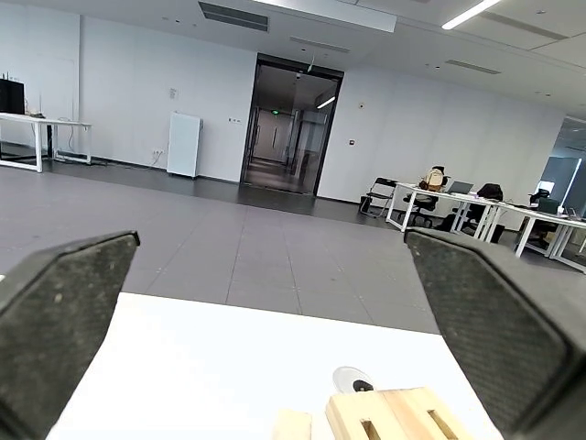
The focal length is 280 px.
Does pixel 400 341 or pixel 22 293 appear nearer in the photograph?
pixel 22 293

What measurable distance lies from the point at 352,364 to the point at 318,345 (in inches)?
2.26

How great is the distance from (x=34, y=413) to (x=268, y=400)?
1.004 feet

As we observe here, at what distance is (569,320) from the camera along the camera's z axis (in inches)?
2.33

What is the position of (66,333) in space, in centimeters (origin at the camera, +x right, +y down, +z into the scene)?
(-6.0, 2.8, 7.4)

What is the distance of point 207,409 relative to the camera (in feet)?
0.987

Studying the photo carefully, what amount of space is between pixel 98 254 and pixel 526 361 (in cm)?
11.7

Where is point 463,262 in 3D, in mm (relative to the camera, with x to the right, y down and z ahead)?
(48, 9, 77)

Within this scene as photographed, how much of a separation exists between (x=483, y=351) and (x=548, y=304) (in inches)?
0.80

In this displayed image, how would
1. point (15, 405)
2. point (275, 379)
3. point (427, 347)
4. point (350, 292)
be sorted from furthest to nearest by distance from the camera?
point (350, 292) > point (427, 347) > point (275, 379) > point (15, 405)

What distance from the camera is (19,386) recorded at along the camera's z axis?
63 mm

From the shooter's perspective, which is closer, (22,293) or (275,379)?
(22,293)

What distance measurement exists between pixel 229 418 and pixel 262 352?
0.105m

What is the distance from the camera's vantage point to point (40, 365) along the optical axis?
0.223 ft

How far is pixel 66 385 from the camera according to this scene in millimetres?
75

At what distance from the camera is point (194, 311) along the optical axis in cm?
44.8

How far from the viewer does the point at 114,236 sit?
93 millimetres

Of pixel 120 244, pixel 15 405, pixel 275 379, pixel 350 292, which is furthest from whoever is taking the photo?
pixel 350 292

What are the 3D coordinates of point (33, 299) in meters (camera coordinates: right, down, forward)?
(-0.061, 0.016, 0.066)

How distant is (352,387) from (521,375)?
35.1 centimetres

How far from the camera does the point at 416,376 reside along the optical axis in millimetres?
416

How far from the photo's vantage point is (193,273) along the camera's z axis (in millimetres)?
1788

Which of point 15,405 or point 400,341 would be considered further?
point 400,341
